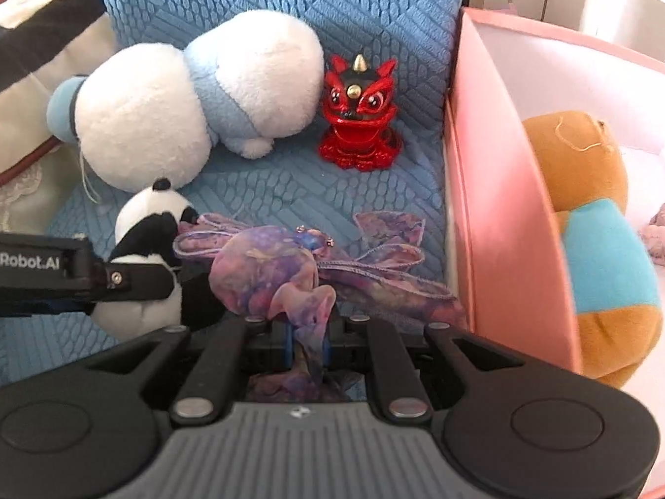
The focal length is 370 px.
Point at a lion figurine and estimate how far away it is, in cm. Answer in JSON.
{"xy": [358, 117], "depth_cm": 26.5}
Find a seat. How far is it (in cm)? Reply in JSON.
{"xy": [277, 186], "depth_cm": 28.4}
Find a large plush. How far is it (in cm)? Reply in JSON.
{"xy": [178, 107], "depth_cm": 25.1}
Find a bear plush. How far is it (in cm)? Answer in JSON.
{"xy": [592, 226], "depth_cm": 15.3}
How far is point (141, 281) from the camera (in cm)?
16.7
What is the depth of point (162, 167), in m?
0.265
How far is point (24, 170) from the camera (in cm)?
28.2
